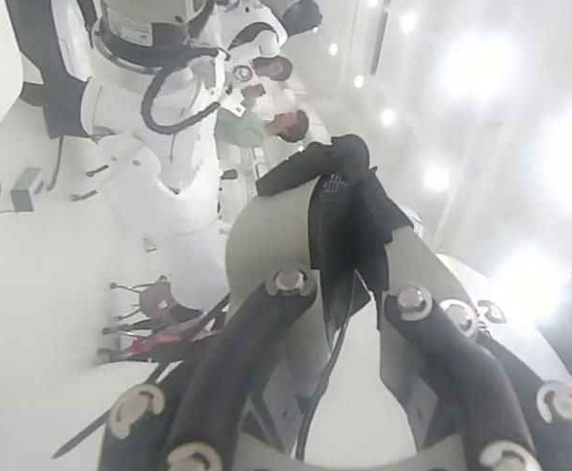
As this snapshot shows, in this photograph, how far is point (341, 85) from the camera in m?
7.358

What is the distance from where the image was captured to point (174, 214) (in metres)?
0.430

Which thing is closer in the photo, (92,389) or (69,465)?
(69,465)

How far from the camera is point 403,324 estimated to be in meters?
0.087

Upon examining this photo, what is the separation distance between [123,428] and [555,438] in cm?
7.2

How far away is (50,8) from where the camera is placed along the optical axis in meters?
2.039

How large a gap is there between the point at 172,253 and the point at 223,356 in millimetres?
406

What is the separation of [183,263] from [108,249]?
143.01 inches

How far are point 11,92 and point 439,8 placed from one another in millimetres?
5903

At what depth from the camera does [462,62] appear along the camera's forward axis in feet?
16.335

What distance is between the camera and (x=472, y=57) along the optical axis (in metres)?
4.816

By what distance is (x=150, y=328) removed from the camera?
12.873 feet

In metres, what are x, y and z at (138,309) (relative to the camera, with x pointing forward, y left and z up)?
(3.964, 1.181, -0.591)

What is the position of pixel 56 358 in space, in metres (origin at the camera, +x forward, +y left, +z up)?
(2.938, 1.323, -0.709)

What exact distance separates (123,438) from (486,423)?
0.192 feet

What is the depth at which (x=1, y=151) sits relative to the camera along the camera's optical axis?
86.90 inches

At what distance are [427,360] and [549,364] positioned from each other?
45.8 cm

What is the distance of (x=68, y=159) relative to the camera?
3.045 meters

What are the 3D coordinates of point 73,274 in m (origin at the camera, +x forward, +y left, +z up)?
(3.198, 1.371, -0.229)
